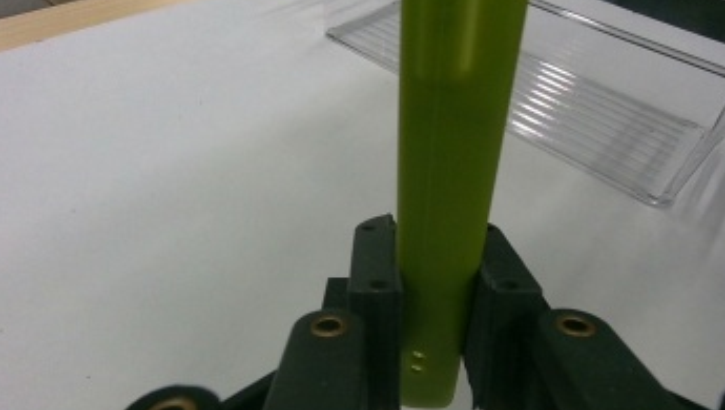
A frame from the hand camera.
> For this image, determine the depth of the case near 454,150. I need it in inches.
2.7 inches
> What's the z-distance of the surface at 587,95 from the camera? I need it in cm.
28.3 centimetres
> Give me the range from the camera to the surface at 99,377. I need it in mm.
160 millimetres
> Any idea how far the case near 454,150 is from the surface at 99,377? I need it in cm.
15.5 centimetres
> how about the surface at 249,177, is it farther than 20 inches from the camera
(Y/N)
N
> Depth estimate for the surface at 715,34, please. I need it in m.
0.234 metres
